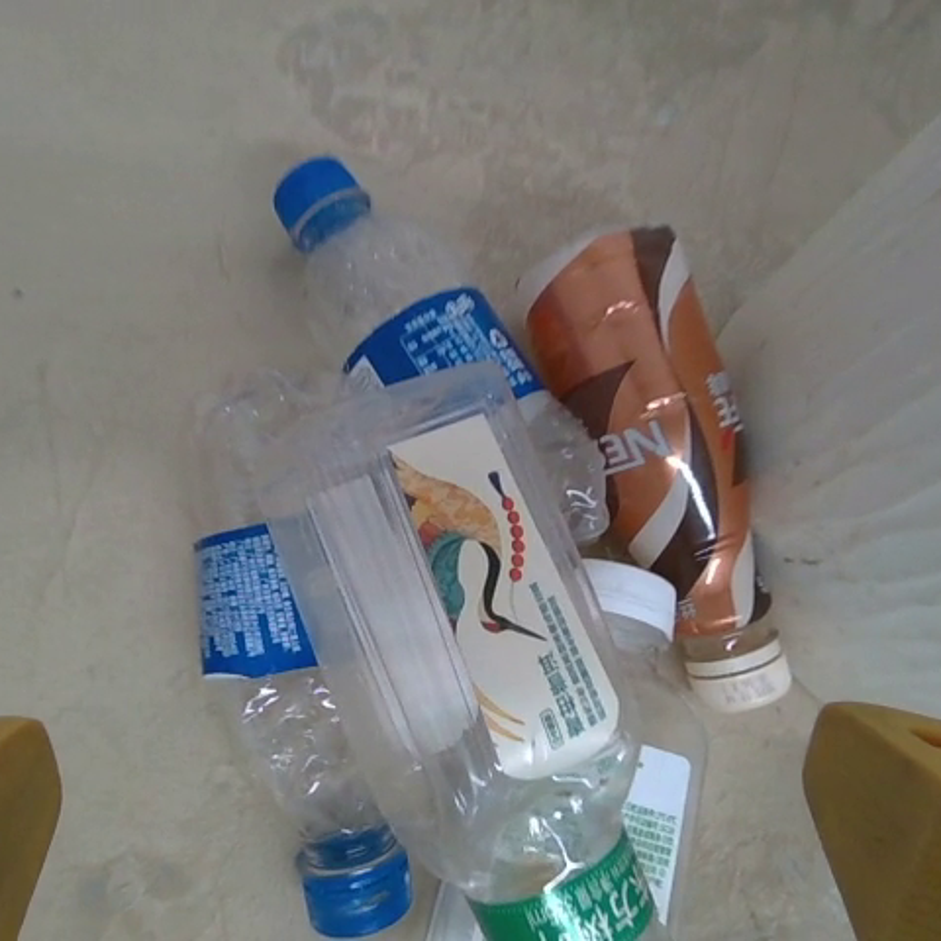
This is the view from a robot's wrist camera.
Q1. Give me the fingertip distance to the crane-label bottle at [475, 638].
A) 10.7 cm
B) 18.4 cm
C) 6.2 cm
A1. C) 6.2 cm

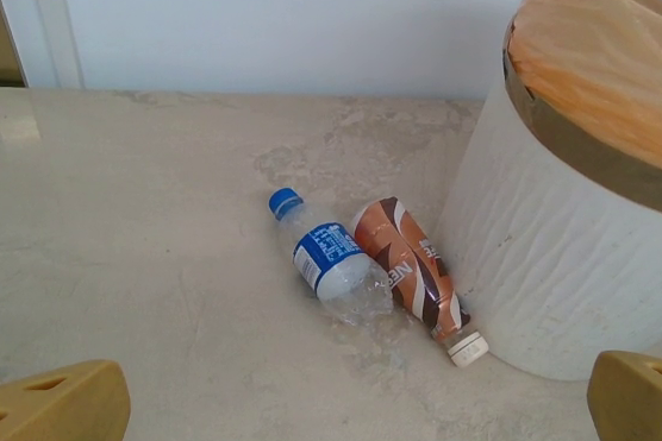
Q2. Give me the fingertip distance to the white cap at [468, 350].
A) 31.8 cm
B) 15.8 cm
A2. A) 31.8 cm

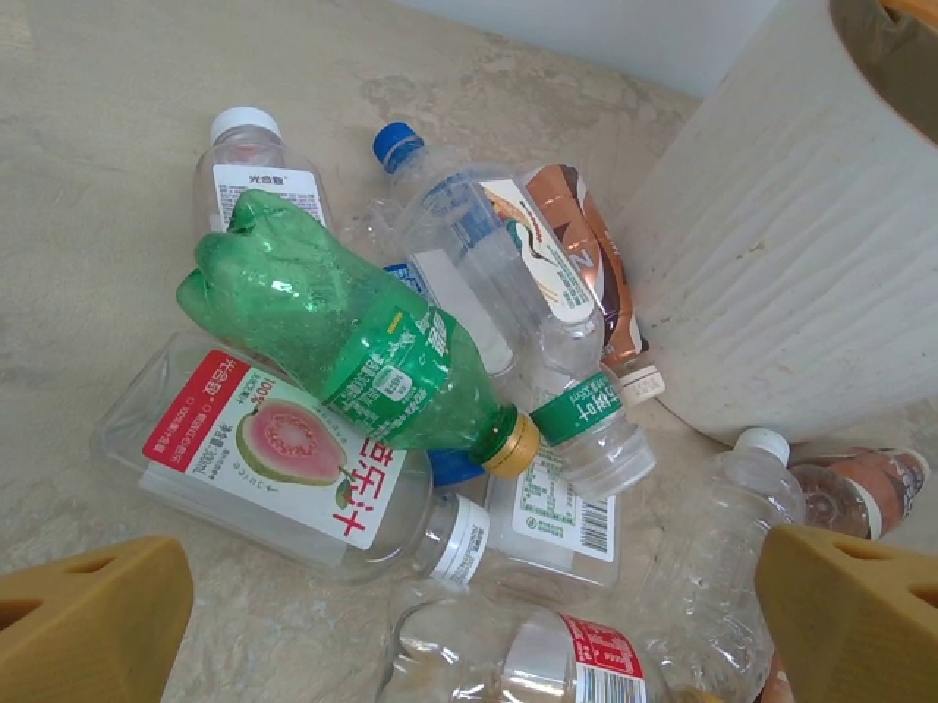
Q3. Give me the fingertip distance to the green bottle at [351, 352].
A) 6.1 cm
B) 59.0 cm
C) 13.0 cm
D) 27.7 cm
A3. C) 13.0 cm

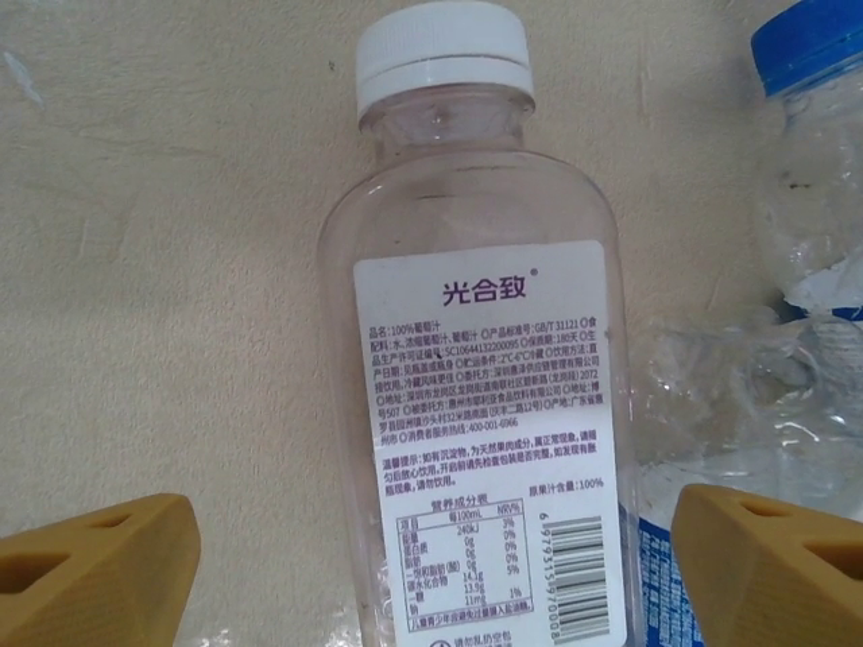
Q4. Give me the fingertip distance to the white-capped bottle at [472, 378].
A) 6.2 cm
B) 13.6 cm
C) 2.8 cm
A4. C) 2.8 cm

